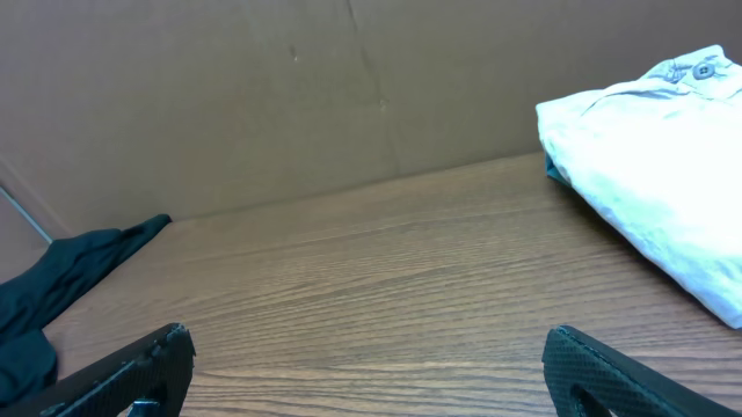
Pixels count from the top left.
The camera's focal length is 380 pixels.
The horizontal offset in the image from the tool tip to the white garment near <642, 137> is 25 centimeters to the right.
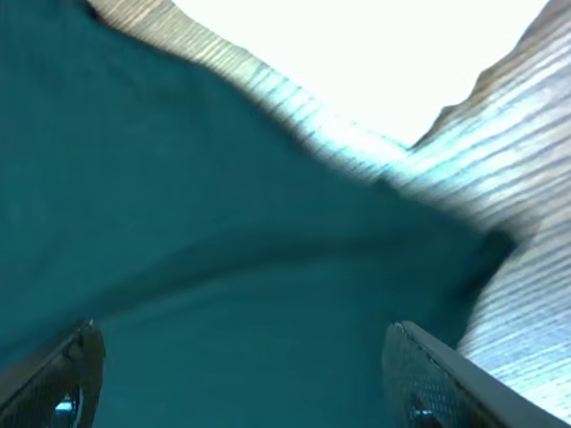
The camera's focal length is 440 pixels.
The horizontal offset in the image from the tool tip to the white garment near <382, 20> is 7 centimeters to the right.
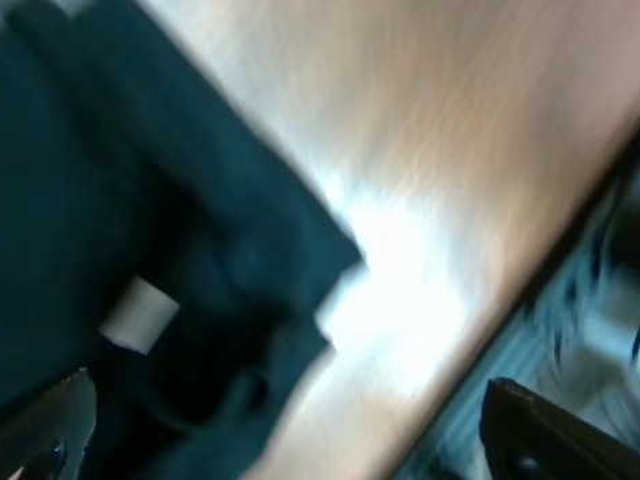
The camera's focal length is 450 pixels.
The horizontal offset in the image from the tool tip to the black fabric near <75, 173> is 11 centimeters to the left.
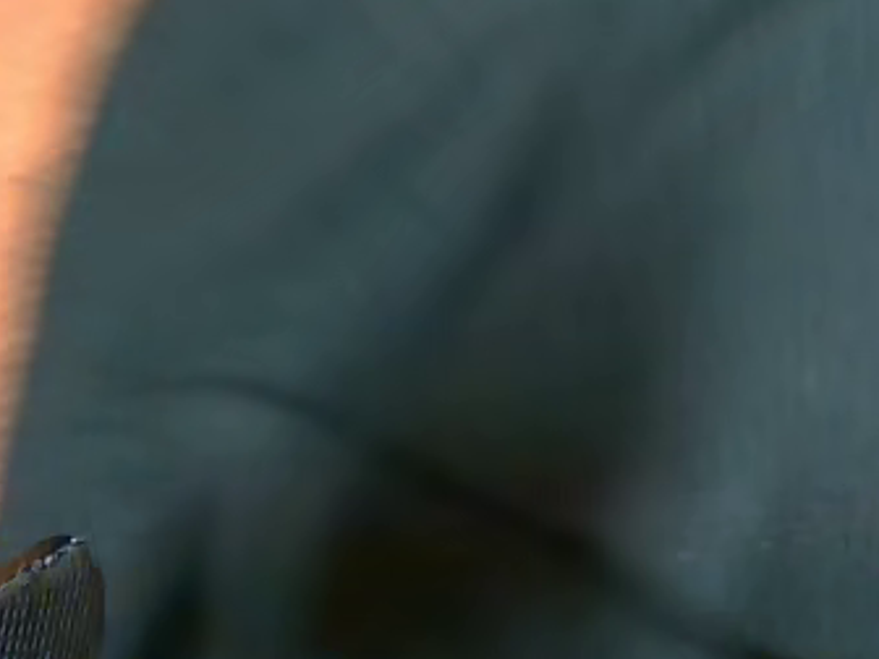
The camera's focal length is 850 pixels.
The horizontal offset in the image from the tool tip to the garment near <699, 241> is 4 centimeters to the right.
